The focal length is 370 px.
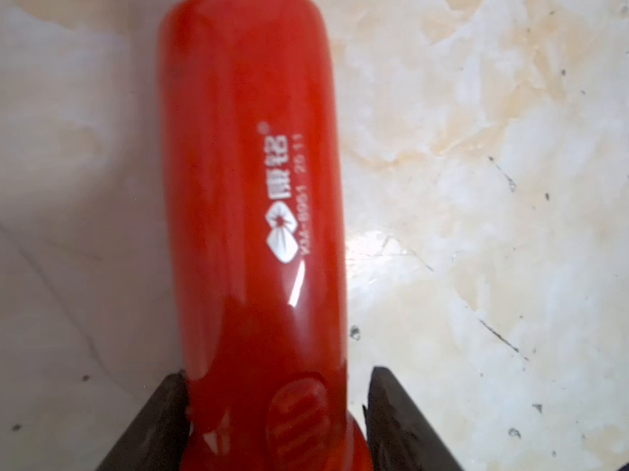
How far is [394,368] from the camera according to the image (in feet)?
0.428

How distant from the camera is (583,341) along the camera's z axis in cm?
17.1

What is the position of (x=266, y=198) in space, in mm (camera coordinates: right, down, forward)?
(-9, -6, 65)

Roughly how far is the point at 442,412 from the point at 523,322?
1.75 inches

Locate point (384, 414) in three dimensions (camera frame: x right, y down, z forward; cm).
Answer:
(1.4, 3.6, 8.8)

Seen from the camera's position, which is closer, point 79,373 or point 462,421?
point 79,373

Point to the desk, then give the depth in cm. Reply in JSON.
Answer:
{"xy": [540, 98], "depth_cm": 13.4}

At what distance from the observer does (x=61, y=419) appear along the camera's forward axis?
0.290 feet

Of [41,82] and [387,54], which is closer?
[41,82]

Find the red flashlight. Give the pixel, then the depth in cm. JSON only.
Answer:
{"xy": [250, 212], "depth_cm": 6.5}

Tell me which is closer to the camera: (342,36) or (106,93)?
(106,93)

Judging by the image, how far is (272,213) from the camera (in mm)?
66

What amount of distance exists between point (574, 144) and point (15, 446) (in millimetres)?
194

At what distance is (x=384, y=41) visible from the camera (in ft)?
0.339

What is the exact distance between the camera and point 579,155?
148mm

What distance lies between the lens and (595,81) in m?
0.144

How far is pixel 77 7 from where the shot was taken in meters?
0.070

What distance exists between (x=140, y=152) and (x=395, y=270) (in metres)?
0.083
